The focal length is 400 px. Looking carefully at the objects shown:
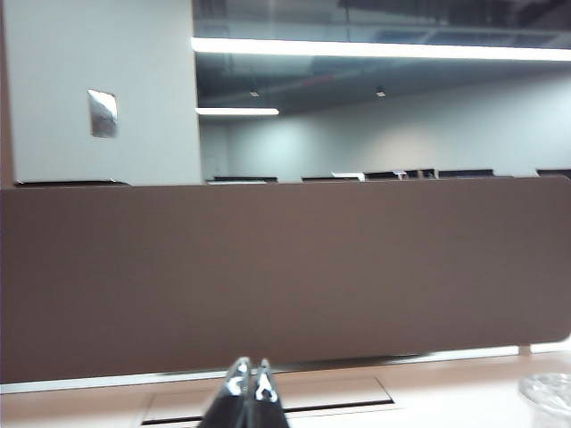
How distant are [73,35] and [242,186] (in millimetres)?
1739

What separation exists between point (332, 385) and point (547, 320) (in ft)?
1.440

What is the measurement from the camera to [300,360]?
2.407ft

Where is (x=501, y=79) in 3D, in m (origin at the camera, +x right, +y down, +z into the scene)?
(1.966, -1.276, 3.837)

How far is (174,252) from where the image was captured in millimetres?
688

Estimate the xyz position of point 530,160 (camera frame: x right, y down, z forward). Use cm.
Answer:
(219.0, -50.0, 375.9)

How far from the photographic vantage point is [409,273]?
738 mm

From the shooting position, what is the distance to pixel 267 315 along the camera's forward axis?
718 mm

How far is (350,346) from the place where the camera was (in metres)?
0.741

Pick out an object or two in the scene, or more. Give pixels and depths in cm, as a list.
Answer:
- brown partition (285, 272): 71.3 cm

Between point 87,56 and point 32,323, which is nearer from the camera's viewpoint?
point 32,323

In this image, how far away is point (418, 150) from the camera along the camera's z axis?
13.142 feet

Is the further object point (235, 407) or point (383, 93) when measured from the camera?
point (383, 93)

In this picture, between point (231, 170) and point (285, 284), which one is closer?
point (285, 284)

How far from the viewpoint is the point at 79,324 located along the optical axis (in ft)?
2.246

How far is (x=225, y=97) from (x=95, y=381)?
3.773 metres

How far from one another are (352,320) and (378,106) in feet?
12.063

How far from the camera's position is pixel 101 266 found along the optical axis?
67.8 cm
